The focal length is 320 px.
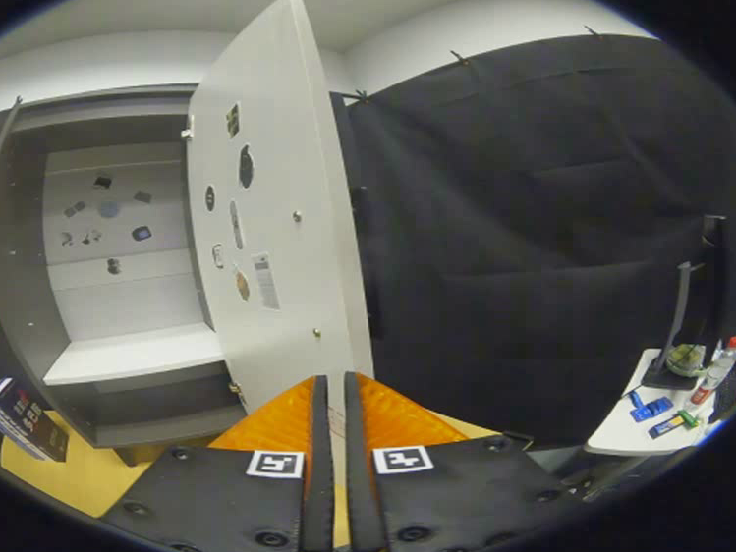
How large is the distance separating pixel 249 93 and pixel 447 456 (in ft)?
1.022

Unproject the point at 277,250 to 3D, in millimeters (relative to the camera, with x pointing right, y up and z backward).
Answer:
(-65, 21, -226)

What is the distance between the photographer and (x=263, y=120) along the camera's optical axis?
21.0cm

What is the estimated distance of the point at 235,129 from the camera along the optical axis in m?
0.261

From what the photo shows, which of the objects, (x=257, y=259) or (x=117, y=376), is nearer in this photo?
(x=257, y=259)

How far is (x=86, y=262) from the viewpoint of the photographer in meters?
0.547

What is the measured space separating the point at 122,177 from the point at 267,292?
0.689 meters

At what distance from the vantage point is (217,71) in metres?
0.296

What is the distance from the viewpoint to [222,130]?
291 mm

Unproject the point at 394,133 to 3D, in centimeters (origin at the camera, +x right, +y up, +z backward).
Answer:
(10.9, 58.8, -105.6)

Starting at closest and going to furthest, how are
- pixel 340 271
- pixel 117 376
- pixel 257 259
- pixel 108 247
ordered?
pixel 340 271
pixel 257 259
pixel 117 376
pixel 108 247

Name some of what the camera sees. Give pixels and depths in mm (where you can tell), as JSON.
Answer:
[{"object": "tall white cabinet door", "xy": [292, 227], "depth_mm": 203}, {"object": "white shelf", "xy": [137, 355], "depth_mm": 499}, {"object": "small white table", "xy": [625, 429]}, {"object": "yellow tabletop", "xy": [82, 481]}]

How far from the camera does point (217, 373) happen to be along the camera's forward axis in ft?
2.732

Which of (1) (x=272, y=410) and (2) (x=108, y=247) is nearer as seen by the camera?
(1) (x=272, y=410)

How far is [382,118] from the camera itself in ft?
3.468

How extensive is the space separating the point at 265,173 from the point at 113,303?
2.187 ft

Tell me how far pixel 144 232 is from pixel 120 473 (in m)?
0.651

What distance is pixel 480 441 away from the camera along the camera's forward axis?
80 mm
